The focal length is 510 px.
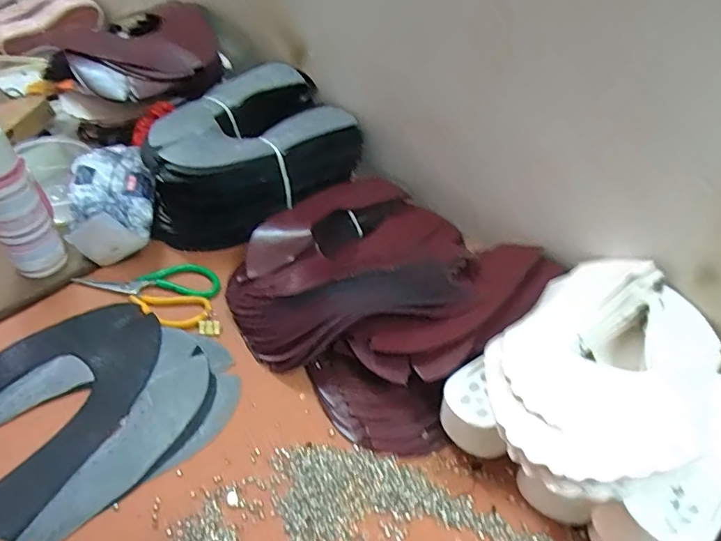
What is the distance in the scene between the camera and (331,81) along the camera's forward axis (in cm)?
83.9

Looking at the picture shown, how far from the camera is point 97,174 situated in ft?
2.143

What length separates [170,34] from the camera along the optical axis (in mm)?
804

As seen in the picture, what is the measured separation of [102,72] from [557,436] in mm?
736

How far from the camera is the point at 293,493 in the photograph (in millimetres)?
500

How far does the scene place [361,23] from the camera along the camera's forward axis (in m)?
0.762

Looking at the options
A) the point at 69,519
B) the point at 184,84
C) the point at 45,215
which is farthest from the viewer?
the point at 184,84

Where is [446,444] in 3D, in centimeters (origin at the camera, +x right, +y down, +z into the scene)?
(8.9, 18.2, 54.4)

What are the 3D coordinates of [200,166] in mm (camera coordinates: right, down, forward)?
(-205, -133, 637)

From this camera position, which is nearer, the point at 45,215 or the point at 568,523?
the point at 568,523

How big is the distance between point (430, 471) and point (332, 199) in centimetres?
35.2

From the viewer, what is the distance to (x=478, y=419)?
0.503 meters

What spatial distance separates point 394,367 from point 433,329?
63 millimetres

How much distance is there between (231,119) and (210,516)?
1.758 feet

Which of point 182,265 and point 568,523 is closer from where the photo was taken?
point 568,523

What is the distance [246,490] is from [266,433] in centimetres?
6.1

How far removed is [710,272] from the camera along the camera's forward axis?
55.5 centimetres

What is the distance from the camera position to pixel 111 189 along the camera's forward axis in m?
0.648

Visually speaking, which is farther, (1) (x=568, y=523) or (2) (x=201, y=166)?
(2) (x=201, y=166)

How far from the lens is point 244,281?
63.4 centimetres

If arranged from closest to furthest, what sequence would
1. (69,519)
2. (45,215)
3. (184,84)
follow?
(69,519), (45,215), (184,84)

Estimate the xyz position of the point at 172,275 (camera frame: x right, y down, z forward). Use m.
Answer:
(-0.255, 0.007, 0.671)

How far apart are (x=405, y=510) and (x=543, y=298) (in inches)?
10.81
